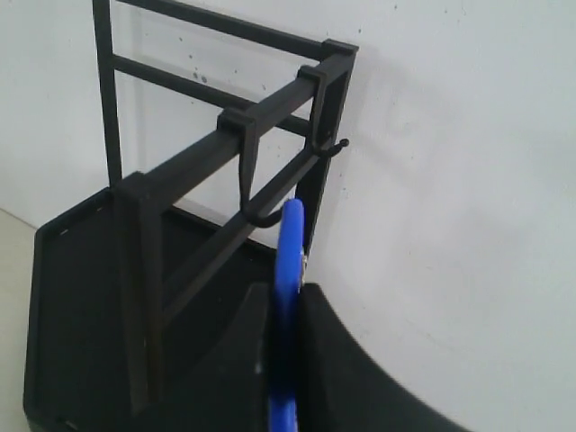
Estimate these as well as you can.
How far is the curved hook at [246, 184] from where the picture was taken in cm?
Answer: Roughly 19.9 centimetres.
